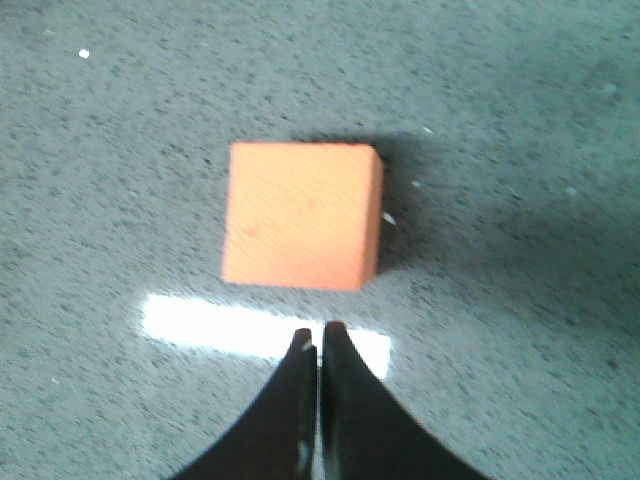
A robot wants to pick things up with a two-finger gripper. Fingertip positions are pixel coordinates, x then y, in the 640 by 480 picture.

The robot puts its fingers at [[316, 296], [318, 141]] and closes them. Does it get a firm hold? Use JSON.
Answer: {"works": true}

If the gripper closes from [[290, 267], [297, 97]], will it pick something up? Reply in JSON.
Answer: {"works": false, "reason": "finger_hits_object"}

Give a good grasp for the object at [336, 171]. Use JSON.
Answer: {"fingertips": [[309, 304], [317, 132]]}

